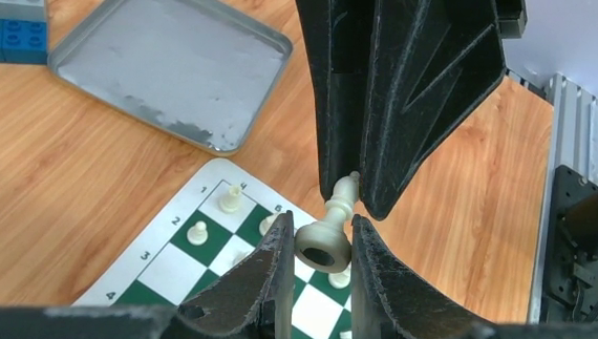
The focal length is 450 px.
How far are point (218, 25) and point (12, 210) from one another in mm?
277

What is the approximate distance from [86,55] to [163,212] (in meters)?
0.175

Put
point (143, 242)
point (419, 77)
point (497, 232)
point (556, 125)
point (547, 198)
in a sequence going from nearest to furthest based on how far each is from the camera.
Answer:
point (419, 77), point (143, 242), point (497, 232), point (547, 198), point (556, 125)

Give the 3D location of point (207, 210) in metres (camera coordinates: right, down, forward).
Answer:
(-0.077, 0.034, 0.387)

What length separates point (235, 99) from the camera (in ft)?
1.505

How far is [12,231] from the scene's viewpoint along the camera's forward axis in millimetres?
333

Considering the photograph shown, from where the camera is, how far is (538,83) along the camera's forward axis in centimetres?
71.4

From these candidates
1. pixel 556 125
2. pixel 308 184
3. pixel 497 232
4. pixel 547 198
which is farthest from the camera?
pixel 556 125

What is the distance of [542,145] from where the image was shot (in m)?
0.594

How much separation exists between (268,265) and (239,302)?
20 millimetres

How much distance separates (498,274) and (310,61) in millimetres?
384

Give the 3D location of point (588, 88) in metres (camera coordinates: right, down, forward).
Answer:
(0.469, -0.131, 0.703)

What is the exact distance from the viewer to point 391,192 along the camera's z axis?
153 millimetres

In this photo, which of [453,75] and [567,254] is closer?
[453,75]

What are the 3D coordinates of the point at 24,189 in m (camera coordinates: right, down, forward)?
(-0.205, 0.015, 0.351)

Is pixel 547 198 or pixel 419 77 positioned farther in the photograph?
pixel 547 198

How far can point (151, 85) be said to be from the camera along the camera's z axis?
437 millimetres

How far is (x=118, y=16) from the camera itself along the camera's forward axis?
0.469 m

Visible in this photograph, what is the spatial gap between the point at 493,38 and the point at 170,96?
1.102 feet

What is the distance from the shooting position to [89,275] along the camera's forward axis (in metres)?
0.333

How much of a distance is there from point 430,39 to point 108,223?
293 mm

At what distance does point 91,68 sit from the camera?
425 mm
